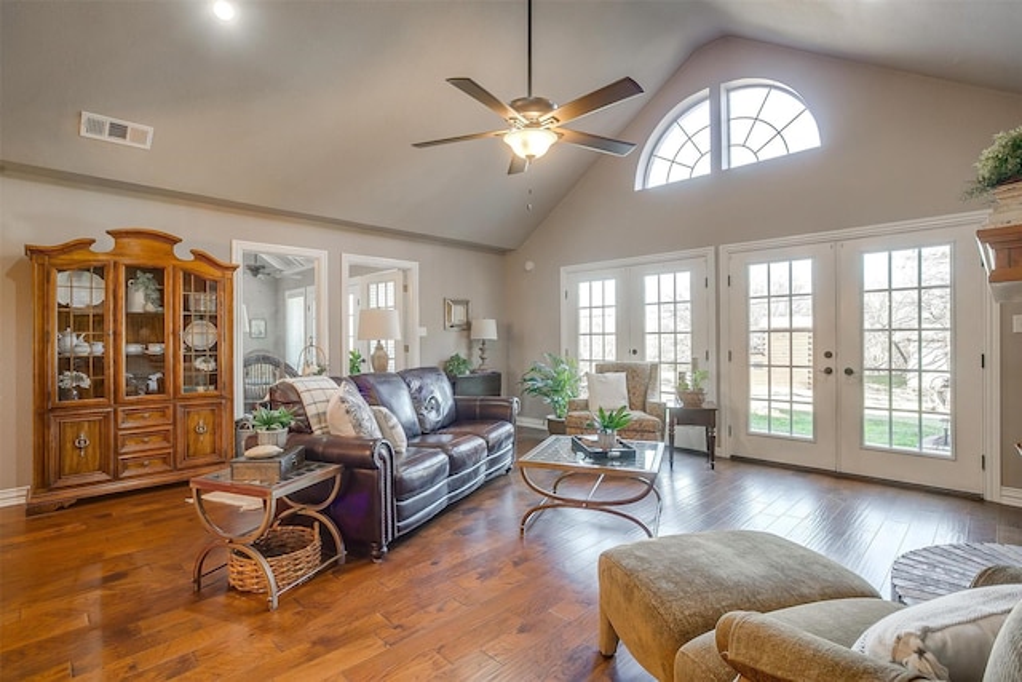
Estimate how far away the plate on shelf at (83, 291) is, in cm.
361.1
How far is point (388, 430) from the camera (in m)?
3.14
